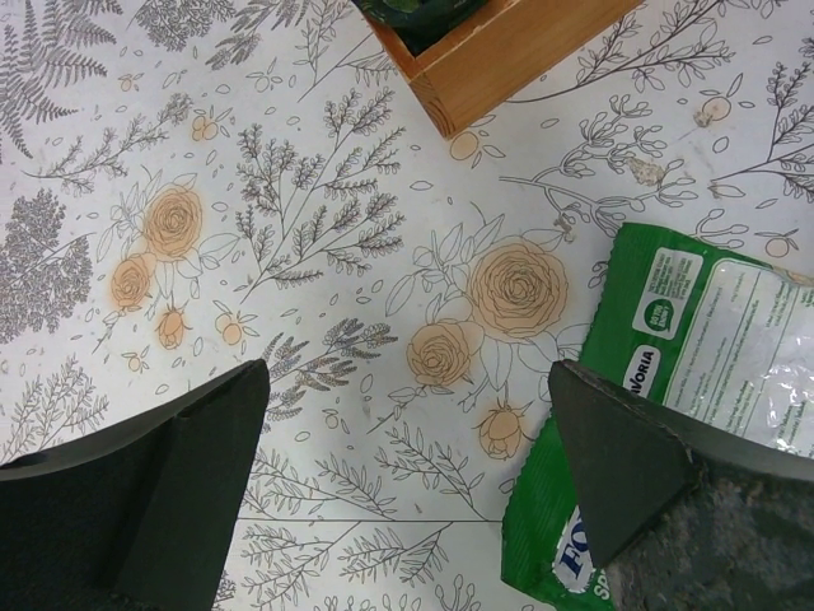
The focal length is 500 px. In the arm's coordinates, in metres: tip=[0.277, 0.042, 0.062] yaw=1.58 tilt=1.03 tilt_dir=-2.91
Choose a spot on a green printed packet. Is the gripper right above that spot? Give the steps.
Green printed packet: pixel (702, 330)
Spot straight below the gripper: (458, 372)
Offset right in the picture ~ 0.084 m
Offset up in the picture ~ 0.013 m
Picture right, in the arm's axes = (cos(yaw), sin(yaw)) = (cos(1.58), sin(1.58)) = (-0.009, 1.000)
Picture up, in the arm's axes = (-sin(yaw), cos(yaw)) = (-1.000, -0.009)
Move = offset right * picture right + offset up * picture up = 0.084 * (-0.009, 1.000) + 0.013 * (-1.000, -0.009) = (-0.014, 0.084) m
New position = tip + move = (0.277, 0.042) + (-0.014, 0.084) = (0.263, 0.126) m
Length of the move = sqrt((-0.014)**2 + 0.084**2) = 0.085 m
Lined up (within 0.02 m)? 0.085 >= 0.02, so no
